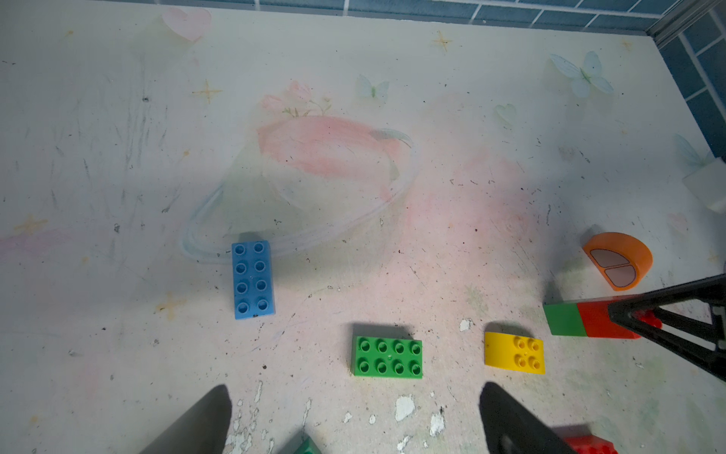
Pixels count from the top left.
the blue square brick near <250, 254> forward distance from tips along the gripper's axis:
14 cm
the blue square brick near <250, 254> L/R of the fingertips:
Left
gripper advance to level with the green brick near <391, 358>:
10 cm
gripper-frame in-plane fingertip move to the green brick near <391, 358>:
3 cm to the right / 10 cm down
